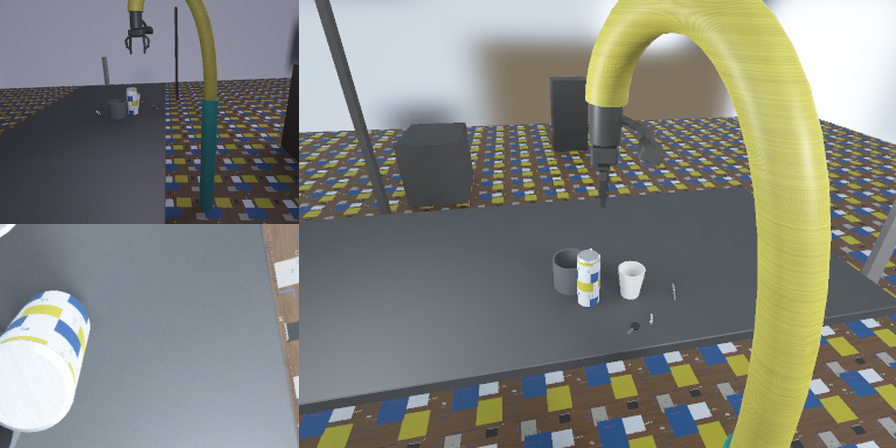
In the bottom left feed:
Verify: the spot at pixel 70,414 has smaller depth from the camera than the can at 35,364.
no
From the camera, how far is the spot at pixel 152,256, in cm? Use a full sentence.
The distance from the camera to the spot at pixel 152,256 is 38.5 cm.
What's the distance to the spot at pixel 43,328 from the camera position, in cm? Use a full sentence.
The distance from the camera to the spot at pixel 43,328 is 28.9 cm.
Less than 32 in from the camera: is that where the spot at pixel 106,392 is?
yes
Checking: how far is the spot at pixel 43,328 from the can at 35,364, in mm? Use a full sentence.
Measured point to point, the spot at pixel 43,328 and the can at 35,364 are 31 mm apart.
